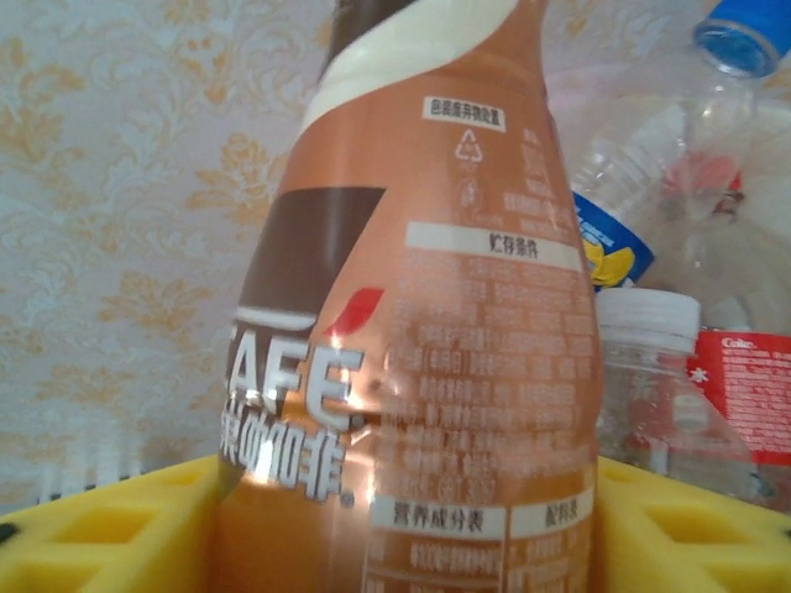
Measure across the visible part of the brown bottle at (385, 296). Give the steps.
True size ≈ 5.4 cm
Edges: (240, 296), (593, 296)
Apparent size = 593 - 240 = 353 px
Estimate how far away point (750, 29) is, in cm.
17.0
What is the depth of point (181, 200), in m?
0.211
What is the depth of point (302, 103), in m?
0.189
